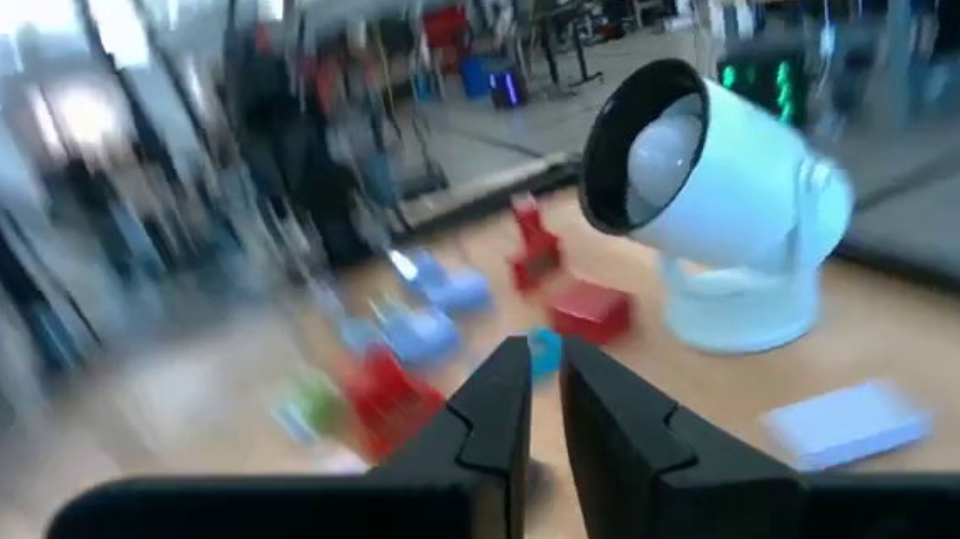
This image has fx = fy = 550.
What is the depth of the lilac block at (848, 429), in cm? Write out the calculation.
Physical span ~ 3.8 cm
Edges: (837, 391), (857, 461)
Span in pixels = sqrt((857 - 837)**2 + (461 - 391)**2) = 73 px
Depth = focal length * physical span / span in pixels = 550 * 3.8 / 73 = 28.6 cm
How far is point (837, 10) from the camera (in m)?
2.977
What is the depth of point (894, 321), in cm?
35.2
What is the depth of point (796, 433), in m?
0.278
